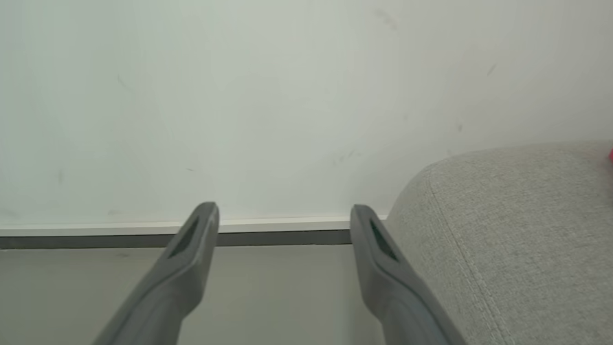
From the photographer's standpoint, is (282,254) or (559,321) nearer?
(559,321)

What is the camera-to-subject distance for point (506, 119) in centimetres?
57.1

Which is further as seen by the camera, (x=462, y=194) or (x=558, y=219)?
(x=462, y=194)

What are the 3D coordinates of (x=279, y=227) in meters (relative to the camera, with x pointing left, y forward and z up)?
(0.058, 0.687, -0.113)

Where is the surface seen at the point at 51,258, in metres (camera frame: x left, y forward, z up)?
(0.593, 0.727, -0.198)

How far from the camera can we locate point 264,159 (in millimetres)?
622

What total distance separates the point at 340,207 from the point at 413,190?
12.74 inches

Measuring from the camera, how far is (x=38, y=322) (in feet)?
1.909

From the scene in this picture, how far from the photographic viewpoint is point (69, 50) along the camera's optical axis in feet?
1.728

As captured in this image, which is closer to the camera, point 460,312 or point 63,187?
point 460,312

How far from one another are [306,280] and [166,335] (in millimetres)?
596

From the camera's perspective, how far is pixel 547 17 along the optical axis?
0.489 meters

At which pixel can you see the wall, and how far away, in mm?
[193,56], 529 mm

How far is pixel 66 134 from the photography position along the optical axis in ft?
1.978

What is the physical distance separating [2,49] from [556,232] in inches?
30.66

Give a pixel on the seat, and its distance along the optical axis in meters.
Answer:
(537,261), 0.217 meters

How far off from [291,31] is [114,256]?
614 millimetres

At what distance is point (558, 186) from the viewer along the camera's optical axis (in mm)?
267

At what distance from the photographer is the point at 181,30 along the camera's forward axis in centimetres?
51.0
